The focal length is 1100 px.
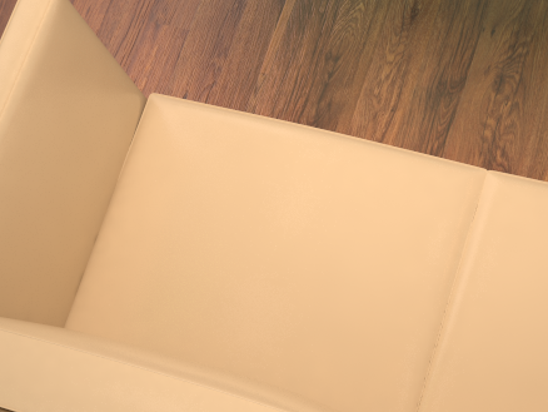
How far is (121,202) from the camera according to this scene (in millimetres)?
2375

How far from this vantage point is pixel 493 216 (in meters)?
2.20

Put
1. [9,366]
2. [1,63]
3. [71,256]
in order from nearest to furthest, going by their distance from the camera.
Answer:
[9,366] < [1,63] < [71,256]

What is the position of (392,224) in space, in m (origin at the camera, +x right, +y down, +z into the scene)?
(0.24, 0.04, 2.22)

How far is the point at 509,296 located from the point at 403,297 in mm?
208

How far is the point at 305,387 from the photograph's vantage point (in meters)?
2.14

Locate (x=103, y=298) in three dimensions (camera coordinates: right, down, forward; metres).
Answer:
(-0.35, 0.19, 2.31)

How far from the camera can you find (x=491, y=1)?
2857 millimetres

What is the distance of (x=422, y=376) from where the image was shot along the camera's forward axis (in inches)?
83.4

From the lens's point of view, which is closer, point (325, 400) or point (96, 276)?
point (325, 400)

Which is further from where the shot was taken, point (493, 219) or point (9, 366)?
point (493, 219)

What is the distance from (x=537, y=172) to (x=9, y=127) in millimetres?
1265

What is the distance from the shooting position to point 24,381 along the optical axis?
180 centimetres

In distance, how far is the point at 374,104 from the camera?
9.22 feet

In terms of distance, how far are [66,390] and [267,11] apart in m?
1.47

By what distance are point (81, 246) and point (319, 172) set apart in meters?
0.52

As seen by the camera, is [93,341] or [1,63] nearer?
[93,341]

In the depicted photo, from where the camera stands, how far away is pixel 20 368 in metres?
1.81

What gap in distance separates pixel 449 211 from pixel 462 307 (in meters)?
0.20

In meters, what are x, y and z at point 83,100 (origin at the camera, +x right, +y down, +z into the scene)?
(-0.38, -0.21, 2.25)

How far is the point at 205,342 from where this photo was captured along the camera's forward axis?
221 centimetres

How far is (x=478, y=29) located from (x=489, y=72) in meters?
0.13

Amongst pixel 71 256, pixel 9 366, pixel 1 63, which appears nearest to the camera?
pixel 9 366
